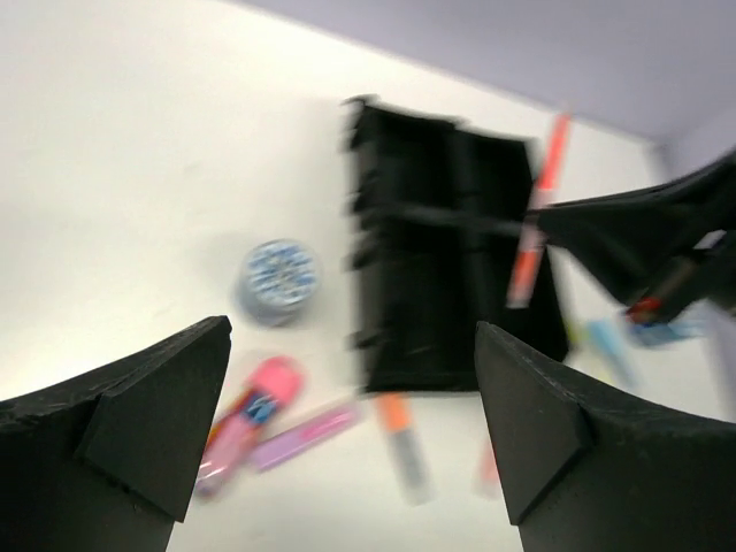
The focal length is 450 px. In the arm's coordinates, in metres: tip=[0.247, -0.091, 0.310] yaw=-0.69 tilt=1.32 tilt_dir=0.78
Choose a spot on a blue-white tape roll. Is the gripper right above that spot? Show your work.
Blue-white tape roll: pixel (280, 282)
Going straight down, the gripper lands at: (238, 417)
Offset right in the picture ≈ 0.018 m
Offset up in the picture ≈ 0.112 m
Picture right, in the arm's axes = (cos(yaw), sin(yaw)) = (cos(-0.69), sin(-0.69)) = (0.771, -0.637)
Picture up, in the arm's axes = (-sin(yaw), cos(yaw)) = (0.637, 0.771)
Move = offset right * picture right + offset up * picture up = 0.018 * (0.771, -0.637) + 0.112 * (0.637, 0.771) = (0.085, 0.075) m
New position = tip + move = (0.247, -0.091) + (0.085, 0.075) = (0.332, -0.016) m
Length of the move = sqrt(0.085^2 + 0.075^2) = 0.113 m
Lined up (within 0.02 m)? 0.113 >= 0.02, so no
